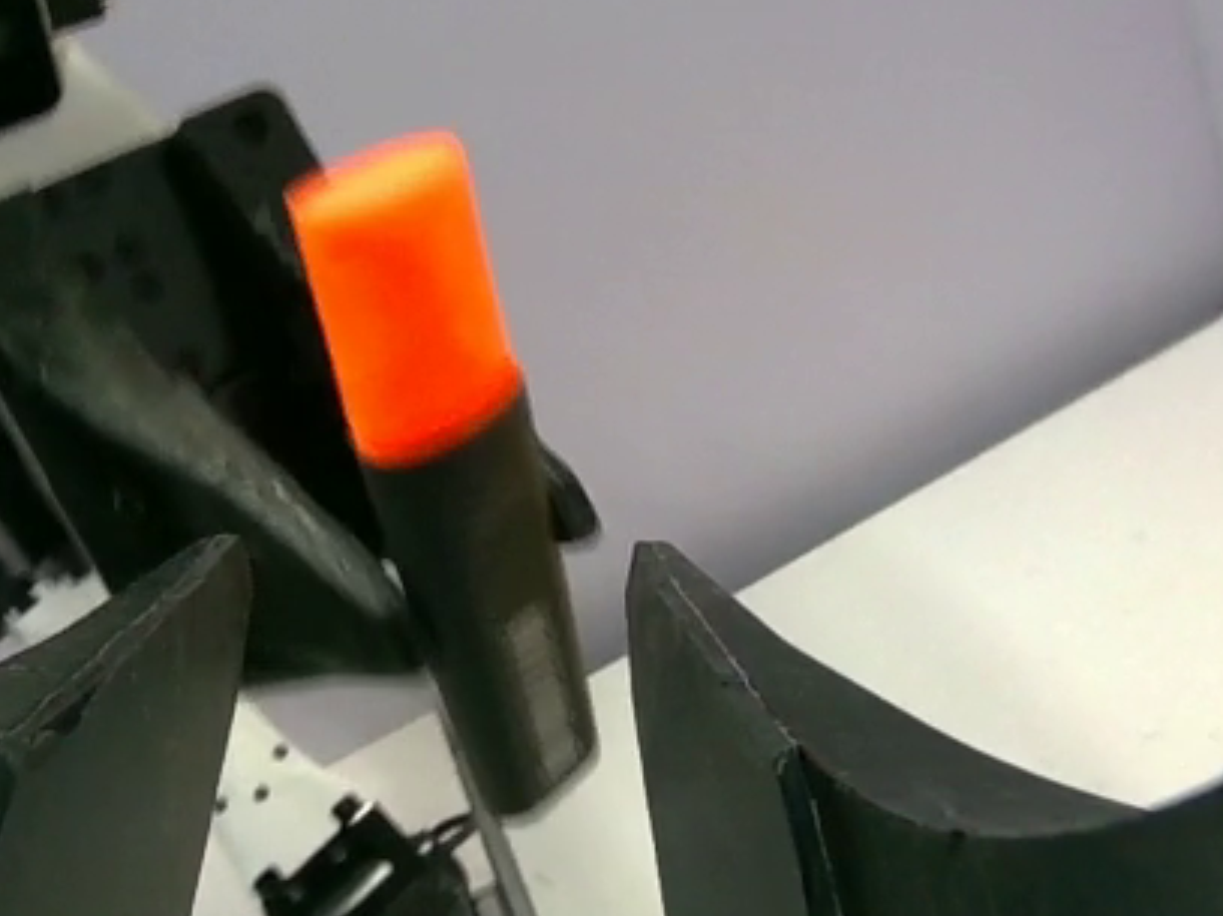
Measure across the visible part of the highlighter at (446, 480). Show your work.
Real span ≈ 2.5 cm
Edges: (372, 500), (546, 454)
Span in pixels = sqrt((546 - 372)^2 + (500 - 454)^2) = 180 px
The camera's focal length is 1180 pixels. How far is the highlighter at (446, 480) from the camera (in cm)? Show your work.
Distance from the camera = focal length * real span / span in pixels = 1180 * 2.5 / 180 = 16.4 cm
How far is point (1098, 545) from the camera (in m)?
0.694
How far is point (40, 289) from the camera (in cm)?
21.1
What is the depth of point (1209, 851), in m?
0.036
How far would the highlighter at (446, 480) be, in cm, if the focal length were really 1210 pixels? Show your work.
Distance from the camera = focal length * real span / span in pixels = 1210 * 2.5 / 180 = 16.8 cm
